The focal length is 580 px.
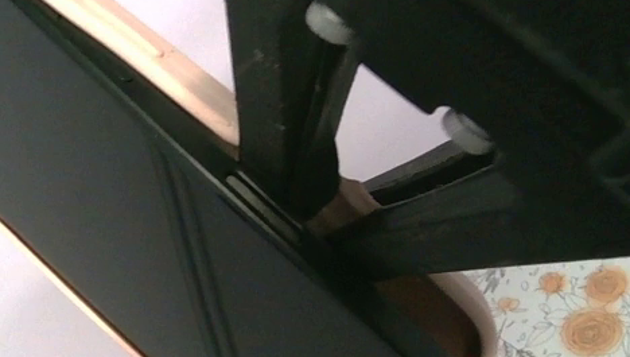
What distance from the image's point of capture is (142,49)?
0.10 meters

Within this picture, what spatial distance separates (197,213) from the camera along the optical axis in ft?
0.34

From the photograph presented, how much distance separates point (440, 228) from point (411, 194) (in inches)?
0.97

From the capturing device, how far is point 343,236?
4.03 inches

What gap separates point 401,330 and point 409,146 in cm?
43.6

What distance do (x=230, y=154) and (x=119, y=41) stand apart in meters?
0.03

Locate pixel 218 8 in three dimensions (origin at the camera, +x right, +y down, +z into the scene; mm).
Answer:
(-68, -117, 407)

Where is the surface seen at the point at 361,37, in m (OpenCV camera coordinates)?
(0.005, -0.016, 0.067)

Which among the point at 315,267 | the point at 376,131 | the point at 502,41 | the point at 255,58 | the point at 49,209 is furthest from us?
the point at 376,131

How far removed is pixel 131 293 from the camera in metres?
0.13

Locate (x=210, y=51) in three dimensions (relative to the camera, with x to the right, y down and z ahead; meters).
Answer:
(-0.073, -0.088, 0.408)

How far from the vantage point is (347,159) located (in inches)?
19.49

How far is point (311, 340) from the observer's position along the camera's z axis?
108mm

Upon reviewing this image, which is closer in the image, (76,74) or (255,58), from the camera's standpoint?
(255,58)

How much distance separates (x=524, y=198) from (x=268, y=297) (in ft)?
0.17

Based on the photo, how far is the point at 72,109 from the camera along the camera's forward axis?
0.11 m

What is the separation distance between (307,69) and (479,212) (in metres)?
0.03

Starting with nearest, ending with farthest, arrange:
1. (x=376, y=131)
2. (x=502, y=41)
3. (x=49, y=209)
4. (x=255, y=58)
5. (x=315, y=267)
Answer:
(x=502, y=41), (x=255, y=58), (x=315, y=267), (x=49, y=209), (x=376, y=131)

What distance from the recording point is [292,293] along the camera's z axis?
10.4 cm

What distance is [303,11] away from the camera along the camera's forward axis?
0.07 metres

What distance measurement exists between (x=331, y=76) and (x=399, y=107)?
43.6 cm

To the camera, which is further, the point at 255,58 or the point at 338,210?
the point at 338,210

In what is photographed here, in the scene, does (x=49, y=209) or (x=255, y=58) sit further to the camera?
(x=49, y=209)
